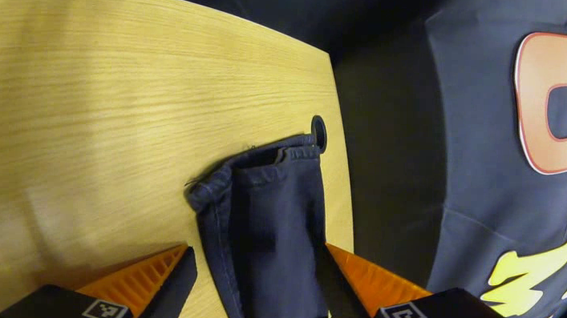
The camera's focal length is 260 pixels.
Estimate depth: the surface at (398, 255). ~0.470 metres
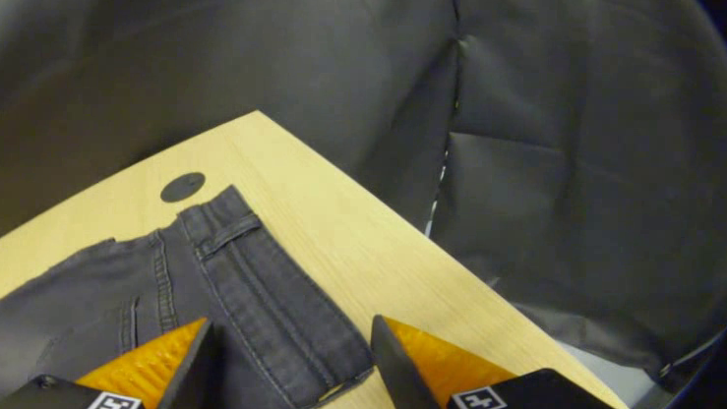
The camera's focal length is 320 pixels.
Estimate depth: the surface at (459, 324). ~0.148 metres
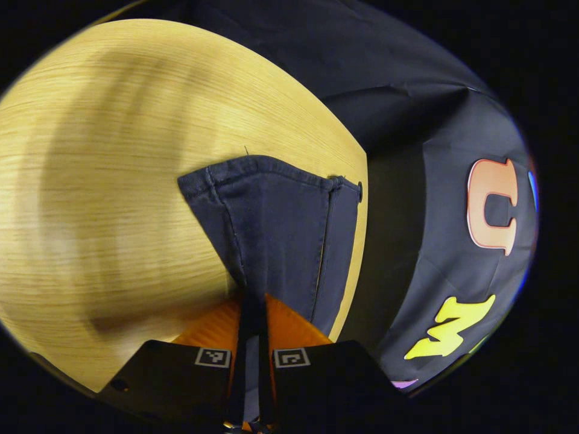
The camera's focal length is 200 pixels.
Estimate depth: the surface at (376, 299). ~0.538 metres
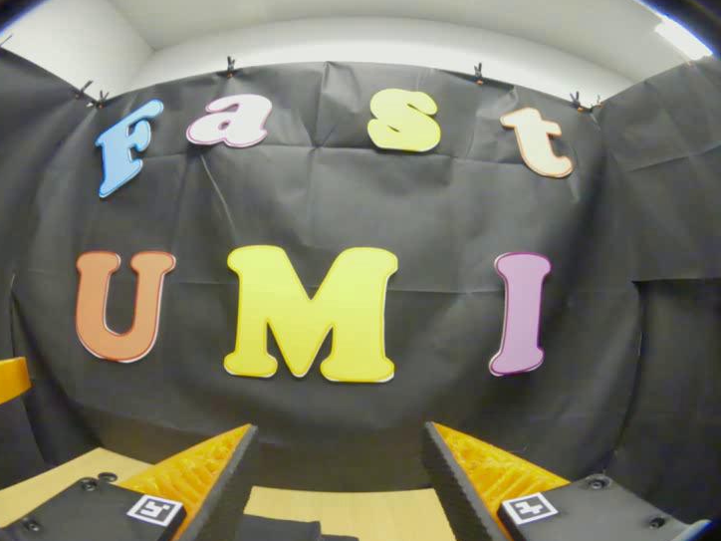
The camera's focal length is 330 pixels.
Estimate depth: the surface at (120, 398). ~0.544 metres
